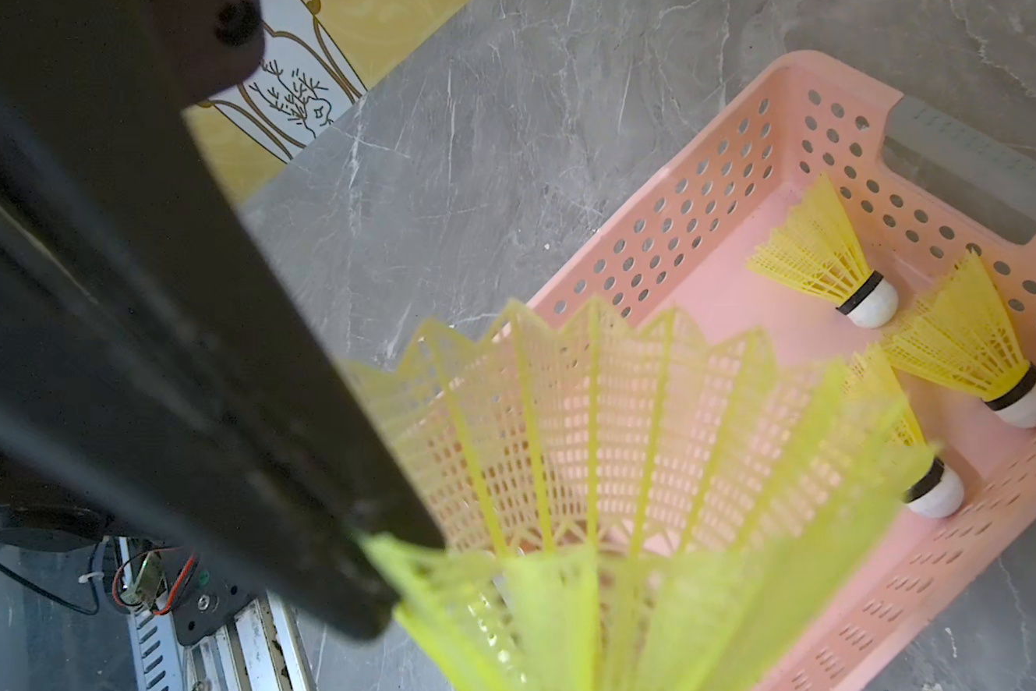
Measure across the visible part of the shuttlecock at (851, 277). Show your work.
Physical size ≈ 7.6 cm
Opposite edges: (785, 220), (893, 314)
Size in the image = sqrt((893 - 785)^2 + (314 - 220)^2) = 143 px
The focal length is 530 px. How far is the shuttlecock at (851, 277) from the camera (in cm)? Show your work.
Depth = focal length * physical size / size in the image = 530 * 7.6 / 143 = 28.2 cm
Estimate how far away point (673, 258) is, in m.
0.322
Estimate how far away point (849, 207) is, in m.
0.310
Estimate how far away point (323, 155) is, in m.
0.505
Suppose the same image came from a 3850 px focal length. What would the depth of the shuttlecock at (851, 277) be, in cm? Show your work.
Depth = focal length * physical size / size in the image = 3850 * 7.6 / 143 = 204.6 cm
